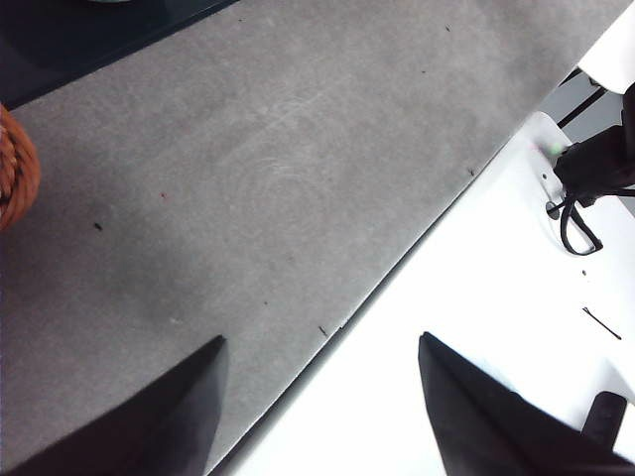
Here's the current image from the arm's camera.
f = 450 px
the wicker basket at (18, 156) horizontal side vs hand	left
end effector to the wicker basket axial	0.100 m
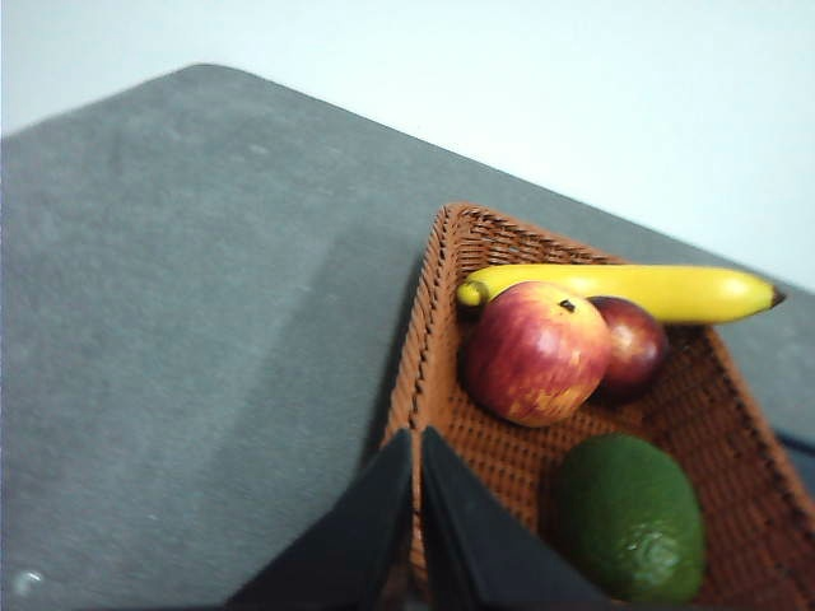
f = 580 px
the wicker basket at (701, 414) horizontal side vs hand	right
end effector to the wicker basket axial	0.186 m
